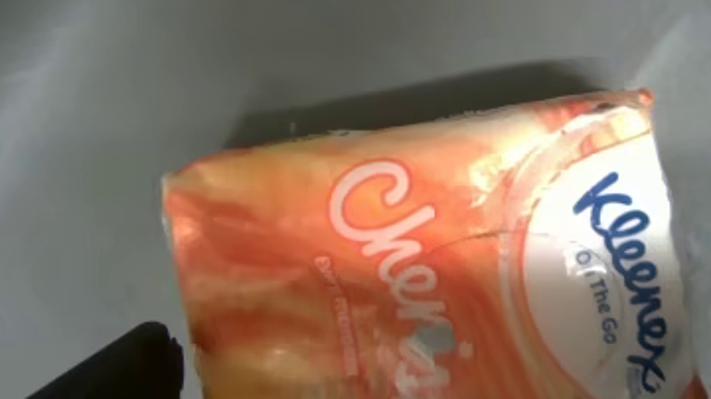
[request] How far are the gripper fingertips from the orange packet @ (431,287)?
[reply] 1.3 cm.
